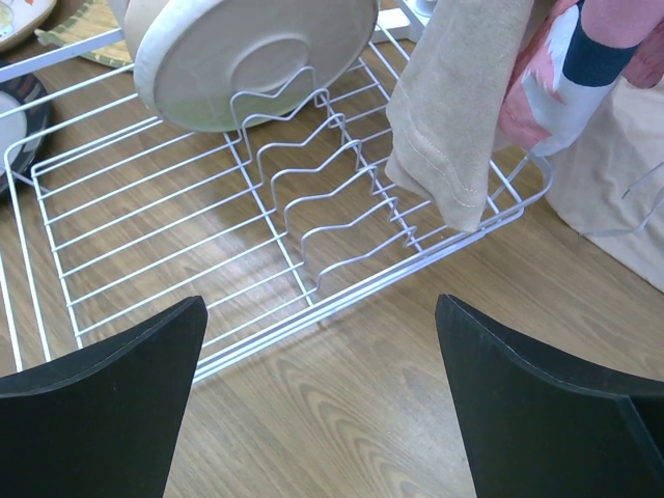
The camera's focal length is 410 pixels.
> Between the surface at (133, 476) and the surface at (357, 63), how far is it?
Options: 313 mm | 210 mm | 466 mm
466 mm
> what is distance of the surface at (434, 160) to the camera
Options: 38 mm | 66 mm | 112 mm | 191 mm
191 mm
> In this picture, how far from the camera is the surface at (133, 476)?
Options: 203 mm | 425 mm | 97 mm | 46 mm
97 mm
> How far are the surface at (382, 181) and the surface at (473, 446) from each other?
Options: 1158 mm | 327 mm | 498 mm | 760 mm
327 mm
> What is the true 3D distance from the surface at (421, 483) to the surface at (343, 464)?
Options: 93 mm | 61 mm
61 mm
